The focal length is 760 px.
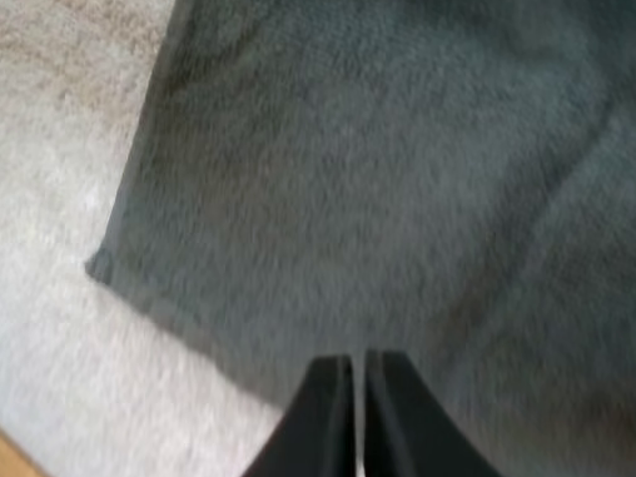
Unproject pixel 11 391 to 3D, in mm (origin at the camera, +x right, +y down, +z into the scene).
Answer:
(-131, 65, 328)

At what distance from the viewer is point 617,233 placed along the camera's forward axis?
0.209 m

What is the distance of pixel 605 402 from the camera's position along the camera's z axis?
0.689 ft

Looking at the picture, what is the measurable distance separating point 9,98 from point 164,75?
0.085 meters

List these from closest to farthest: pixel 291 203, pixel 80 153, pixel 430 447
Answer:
pixel 430 447 < pixel 291 203 < pixel 80 153

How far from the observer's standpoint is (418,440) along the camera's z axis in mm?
86

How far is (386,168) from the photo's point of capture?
24.2 centimetres

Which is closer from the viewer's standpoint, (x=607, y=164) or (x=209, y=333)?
(x=607, y=164)

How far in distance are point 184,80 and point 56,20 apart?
0.238 feet

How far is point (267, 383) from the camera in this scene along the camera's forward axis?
0.866 ft

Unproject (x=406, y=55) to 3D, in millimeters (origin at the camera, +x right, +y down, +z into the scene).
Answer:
(28, -57, 239)

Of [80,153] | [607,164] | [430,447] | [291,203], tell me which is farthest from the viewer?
[80,153]

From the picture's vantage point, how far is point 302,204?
257 mm

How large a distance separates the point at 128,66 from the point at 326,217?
0.105 metres

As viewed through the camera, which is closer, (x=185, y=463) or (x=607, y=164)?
(x=607, y=164)

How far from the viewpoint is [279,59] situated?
0.262 meters

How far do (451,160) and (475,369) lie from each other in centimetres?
6.3

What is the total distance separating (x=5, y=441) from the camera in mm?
328

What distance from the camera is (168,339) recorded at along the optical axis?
0.285 m

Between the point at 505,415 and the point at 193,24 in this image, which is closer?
the point at 505,415

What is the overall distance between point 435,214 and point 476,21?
2.31 inches

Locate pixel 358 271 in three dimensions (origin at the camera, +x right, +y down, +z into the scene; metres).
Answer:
(0.013, 0.011, 0.247)

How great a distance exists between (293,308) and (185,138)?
3.01 inches
